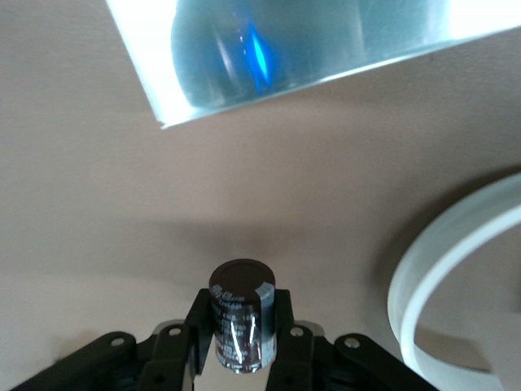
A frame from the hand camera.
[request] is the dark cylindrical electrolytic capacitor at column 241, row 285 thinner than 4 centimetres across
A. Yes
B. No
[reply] A. Yes
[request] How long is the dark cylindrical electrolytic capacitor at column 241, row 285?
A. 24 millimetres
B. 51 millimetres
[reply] B. 51 millimetres
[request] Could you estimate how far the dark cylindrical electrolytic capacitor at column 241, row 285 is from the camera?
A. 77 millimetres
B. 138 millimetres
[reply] B. 138 millimetres
